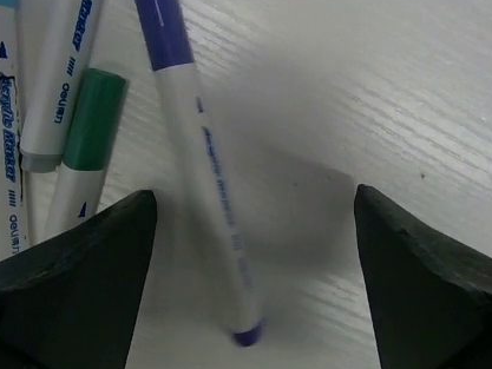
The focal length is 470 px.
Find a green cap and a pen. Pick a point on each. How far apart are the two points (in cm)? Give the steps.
Green cap: pixel (102, 89), depth: about 13.8 cm
Pen: pixel (178, 83), depth: about 14.5 cm
Difference across the image: about 2.2 cm
Depth difference = 14.5 - 13.8 = 0.7 cm
Total distance = sqrt(difference across the image^2 + depth difference^2) = sqrt(2.2^2 + 0.7^2) = 2.3 cm
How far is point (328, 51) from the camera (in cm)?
14.9
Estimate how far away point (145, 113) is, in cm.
14.6
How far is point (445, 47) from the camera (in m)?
0.15
